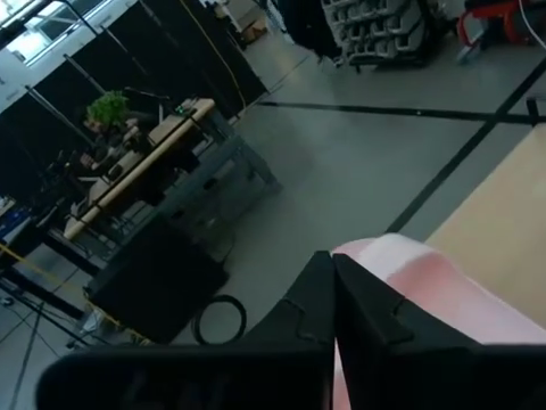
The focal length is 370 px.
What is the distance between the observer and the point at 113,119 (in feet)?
7.345

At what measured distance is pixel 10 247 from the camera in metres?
2.364

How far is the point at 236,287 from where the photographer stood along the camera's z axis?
2.209 metres

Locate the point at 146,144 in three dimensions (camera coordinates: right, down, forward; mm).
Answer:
(-820, -395, 2456)

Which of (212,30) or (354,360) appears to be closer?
(354,360)

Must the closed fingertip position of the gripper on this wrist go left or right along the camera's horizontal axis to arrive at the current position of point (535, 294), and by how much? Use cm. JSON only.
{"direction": "right", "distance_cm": 17.5}

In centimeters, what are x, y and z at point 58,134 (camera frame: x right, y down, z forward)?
(-200.4, -65.6, 358.2)

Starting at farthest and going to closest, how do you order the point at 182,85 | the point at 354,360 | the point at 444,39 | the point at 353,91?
the point at 182,85
the point at 353,91
the point at 444,39
the point at 354,360

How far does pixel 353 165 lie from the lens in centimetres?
240.2

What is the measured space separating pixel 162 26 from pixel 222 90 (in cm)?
86.9

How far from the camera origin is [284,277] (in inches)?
79.07

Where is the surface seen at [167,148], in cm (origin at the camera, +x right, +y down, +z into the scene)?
(-65.6, -35.3, 236.6)

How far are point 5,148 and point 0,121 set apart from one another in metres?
0.236

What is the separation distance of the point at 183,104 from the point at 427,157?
1729mm

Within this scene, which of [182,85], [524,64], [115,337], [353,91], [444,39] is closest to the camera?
[524,64]

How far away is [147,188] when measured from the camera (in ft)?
8.635

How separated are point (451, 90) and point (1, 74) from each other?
3.752 m

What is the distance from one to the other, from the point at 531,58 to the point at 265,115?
2.627m

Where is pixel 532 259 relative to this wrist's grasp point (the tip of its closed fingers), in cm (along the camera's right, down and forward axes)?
(18.7, 2.2, 16.5)

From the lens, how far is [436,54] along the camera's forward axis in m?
2.815

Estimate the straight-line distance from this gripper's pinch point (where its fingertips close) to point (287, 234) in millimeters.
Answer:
2186

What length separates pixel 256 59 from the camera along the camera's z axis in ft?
14.505

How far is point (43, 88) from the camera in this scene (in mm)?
3583

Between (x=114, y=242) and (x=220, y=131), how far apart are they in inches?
40.03

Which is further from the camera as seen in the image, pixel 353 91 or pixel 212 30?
pixel 212 30

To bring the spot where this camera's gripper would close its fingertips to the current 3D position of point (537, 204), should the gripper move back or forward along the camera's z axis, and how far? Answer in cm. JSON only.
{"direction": "forward", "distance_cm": 19.5}

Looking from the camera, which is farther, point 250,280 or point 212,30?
point 212,30
